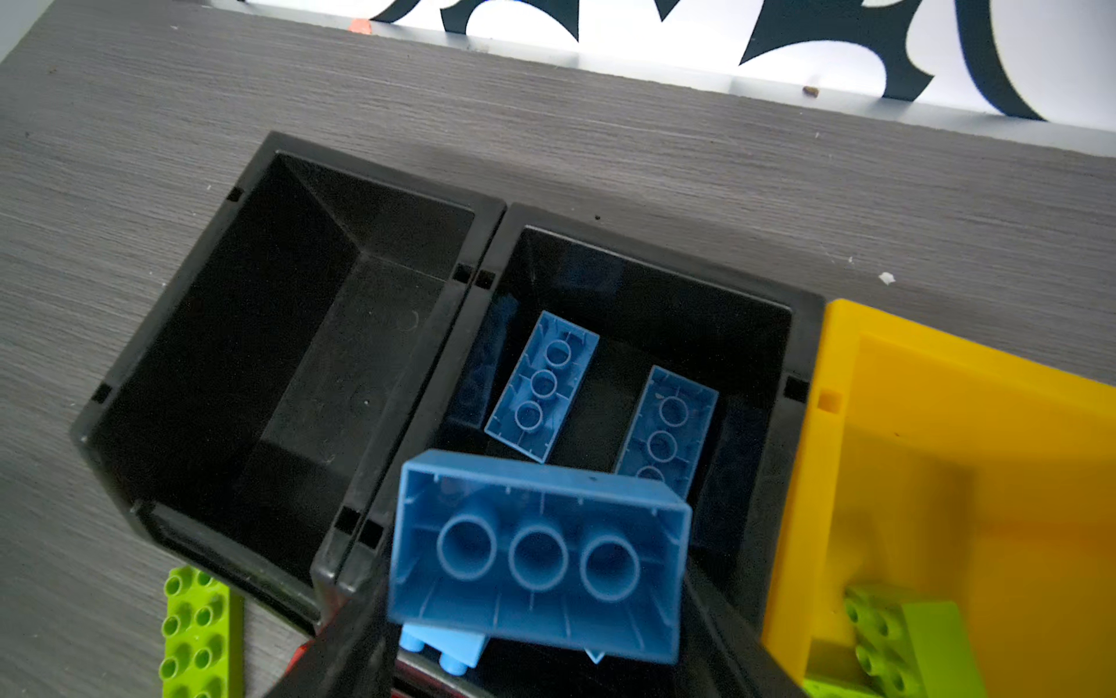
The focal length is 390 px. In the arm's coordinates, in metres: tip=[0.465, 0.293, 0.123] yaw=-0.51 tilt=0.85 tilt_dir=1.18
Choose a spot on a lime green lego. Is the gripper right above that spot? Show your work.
Lime green lego: pixel (203, 623)
Going straight down, the gripper lands at: (562, 542)
Error right in the image ≈ -0.168 m
Error up in the image ≈ -0.033 m
Image right, in the arm's axes = (cos(yaw), sin(yaw)) = (cos(-0.51), sin(-0.51)) = (0.873, -0.488)
Image up, in the arm's axes = (-sin(yaw), cos(yaw)) = (0.488, 0.873)
Move = error right × image right + error up × image up = -0.168 × (0.873, -0.488) + (-0.033) × (0.488, 0.873) = (-0.163, 0.053) m
Target = tip + move = (0.465, 0.293) + (-0.163, 0.053) = (0.302, 0.346) m
Distance to move = √((-0.163)² + 0.053²) = 0.171 m
Lined up (within 0.02 m)? 0.171 ≥ 0.02, so no
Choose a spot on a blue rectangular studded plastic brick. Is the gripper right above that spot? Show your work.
Blue rectangular studded plastic brick: pixel (529, 415)
Going straight down, the gripper lands at: (562, 542)
Error right in the image ≈ -0.012 m
Error up in the image ≈ 0.053 m
Image right, in the arm's axes = (cos(yaw), sin(yaw)) = (cos(-0.51), sin(-0.51)) = (0.873, -0.488)
Image up, in the arm's axes = (-sin(yaw), cos(yaw)) = (0.488, 0.873)
Move = error right × image right + error up × image up = -0.012 × (0.873, -0.488) + 0.053 × (0.488, 0.873) = (0.015, 0.052) m
Target = tip + move = (0.465, 0.293) + (0.015, 0.052) = (0.480, 0.345) m
Distance to move = √(0.015² + 0.052²) = 0.054 m
Lined up (within 0.02 m)? 0.054 ≥ 0.02, so no
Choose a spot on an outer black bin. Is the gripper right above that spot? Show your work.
Outer black bin: pixel (276, 359)
Going straight down, the gripper lands at: (562, 542)
Error right in the image ≈ -0.150 m
Error up in the image ≈ 0.086 m
Image right, in the arm's axes = (cos(yaw), sin(yaw)) = (cos(-0.51), sin(-0.51)) = (0.873, -0.488)
Image up, in the arm's axes = (-sin(yaw), cos(yaw)) = (0.488, 0.873)
Move = error right × image right + error up × image up = -0.150 × (0.873, -0.488) + 0.086 × (0.488, 0.873) = (-0.089, 0.148) m
Target = tip + move = (0.465, 0.293) + (-0.089, 0.148) = (0.376, 0.441) m
Distance to move = √((-0.089)² + 0.148²) = 0.173 m
Lined up (within 0.02 m)? 0.173 ≥ 0.02, so no
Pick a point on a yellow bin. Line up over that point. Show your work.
Yellow bin: pixel (951, 495)
Going straight down, the gripper lands at: (562, 542)
Error right in the image ≈ 0.180 m
Error up in the image ≈ 0.018 m
Image right, in the arm's axes = (cos(yaw), sin(yaw)) = (cos(-0.51), sin(-0.51)) = (0.873, -0.488)
Image up, in the arm's axes = (-sin(yaw), cos(yaw)) = (0.488, 0.873)
Move = error right × image right + error up × image up = 0.180 × (0.873, -0.488) + 0.018 × (0.488, 0.873) = (0.166, -0.072) m
Target = tip + move = (0.465, 0.293) + (0.166, -0.072) = (0.631, 0.221) m
Distance to move = √(0.166² + (-0.072)²) = 0.181 m
Lined up before moving (within 0.02 m)? 0.181 ≥ 0.02, so no
